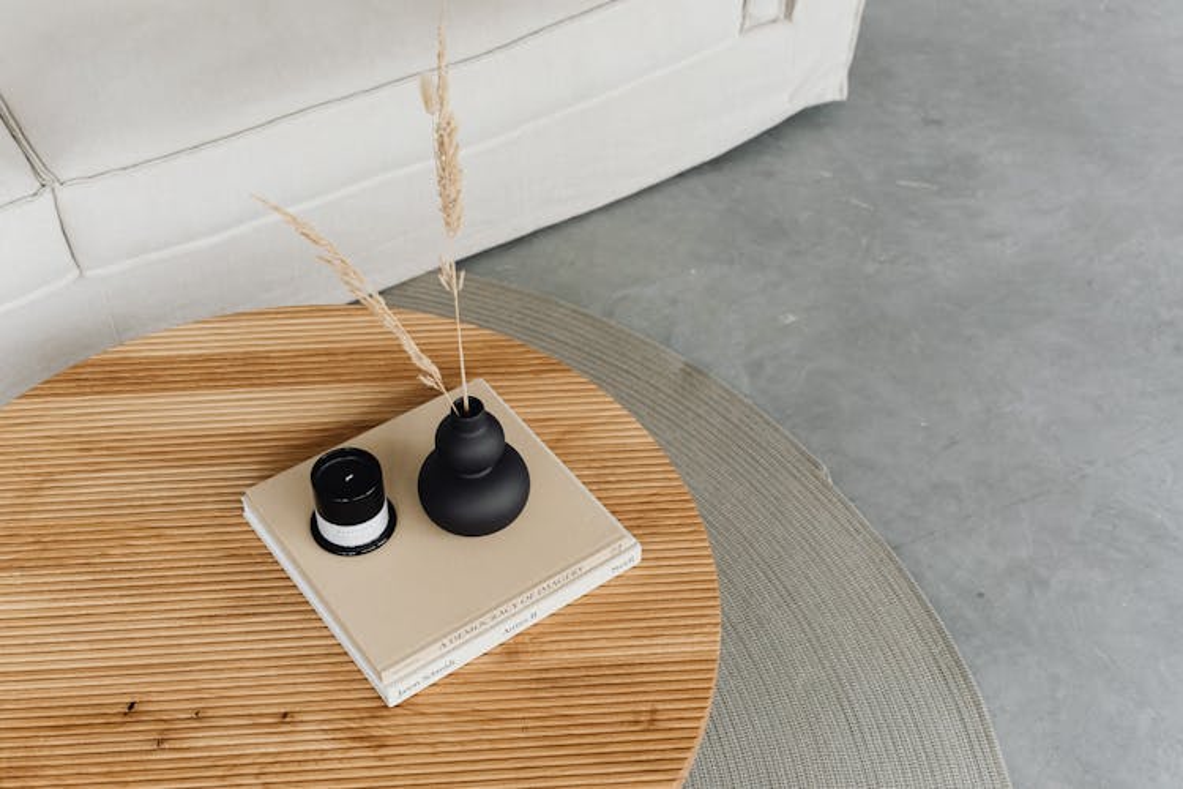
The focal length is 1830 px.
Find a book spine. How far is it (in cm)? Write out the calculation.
Position in the image: (505, 611)
Endpoints: (382, 680), (631, 538)
Size in the image = sqrt((631 - 382)**2 + (680 - 538)**2) = 287 px
Actual size ~ 25.2 cm
Depth = focal length * actual size / size in the image = 1830 * 25.2 / 287 = 160.7 cm
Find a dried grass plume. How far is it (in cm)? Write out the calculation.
Position in the image: (365, 295)
Endpoints: (257, 196), (453, 407)
Size in the image = sqrt((453 - 257)**2 + (407 - 196)**2) = 288 px
Actual size ~ 24.6 cm
Depth = focal length * actual size / size in the image = 1830 * 24.6 / 288 = 156.3 cm
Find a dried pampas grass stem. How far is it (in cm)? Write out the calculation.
Position in the image: (445, 179)
Endpoints: (442, 14), (467, 412)
Size in the image = sqrt((467 - 442)**2 + (412 - 14)**2) = 399 px
Actual size ~ 32.0 cm
Depth = focal length * actual size / size in the image = 1830 * 32.0 / 399 = 146.8 cm
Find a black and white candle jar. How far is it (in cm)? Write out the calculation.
Position in the image: (350, 502)
Endpoints: (343, 447), (357, 554)
Size in the image = sqrt((357 - 343)**2 + (554 - 447)**2) = 108 px
Actual size ~ 9.7 cm
Depth = focal length * actual size / size in the image = 1830 * 9.7 / 108 = 164.4 cm
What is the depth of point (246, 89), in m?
2.102
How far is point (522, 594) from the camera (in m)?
1.627
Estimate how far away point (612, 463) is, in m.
1.768
